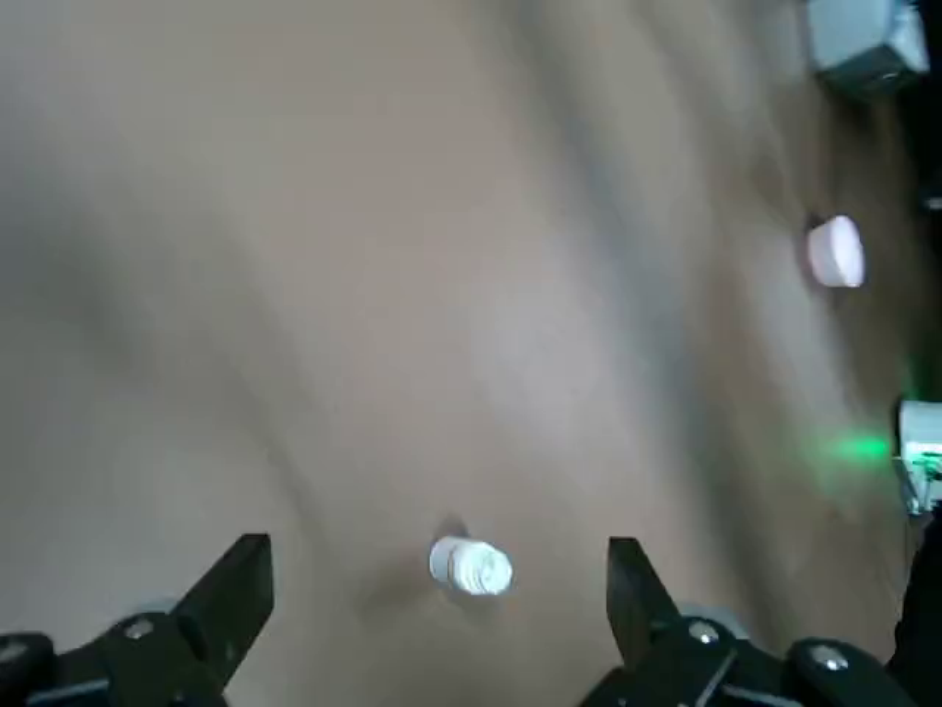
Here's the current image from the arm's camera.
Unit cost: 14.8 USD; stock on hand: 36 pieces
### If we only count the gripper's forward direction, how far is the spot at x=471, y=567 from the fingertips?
Approx. 8.1 inches.

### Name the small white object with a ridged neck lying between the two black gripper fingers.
A small white bottle

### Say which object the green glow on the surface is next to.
The green glow is next to the white device at the right edge.

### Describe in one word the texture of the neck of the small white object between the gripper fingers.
Ridged

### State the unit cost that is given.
14.8 USD

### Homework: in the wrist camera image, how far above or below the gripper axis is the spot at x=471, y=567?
4.4 inches down.

